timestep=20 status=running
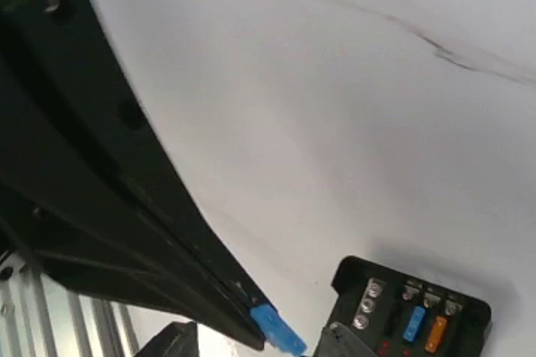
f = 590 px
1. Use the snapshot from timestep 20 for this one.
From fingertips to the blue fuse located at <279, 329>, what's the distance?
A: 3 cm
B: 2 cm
A
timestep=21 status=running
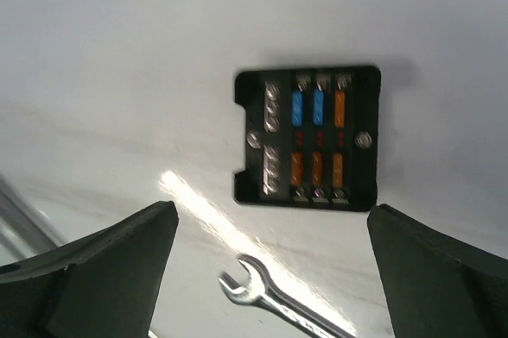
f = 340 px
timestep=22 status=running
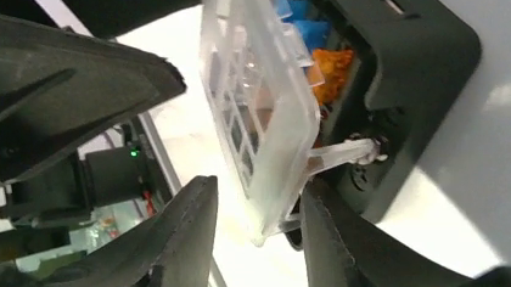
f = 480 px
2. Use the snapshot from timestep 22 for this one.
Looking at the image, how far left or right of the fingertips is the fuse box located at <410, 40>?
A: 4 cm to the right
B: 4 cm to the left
A
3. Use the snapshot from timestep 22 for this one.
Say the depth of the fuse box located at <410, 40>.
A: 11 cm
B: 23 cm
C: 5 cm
A
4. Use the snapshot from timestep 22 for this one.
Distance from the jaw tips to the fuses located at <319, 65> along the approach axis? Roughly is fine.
2 cm
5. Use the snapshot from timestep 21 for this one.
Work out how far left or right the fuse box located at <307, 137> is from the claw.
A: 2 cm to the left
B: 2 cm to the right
B
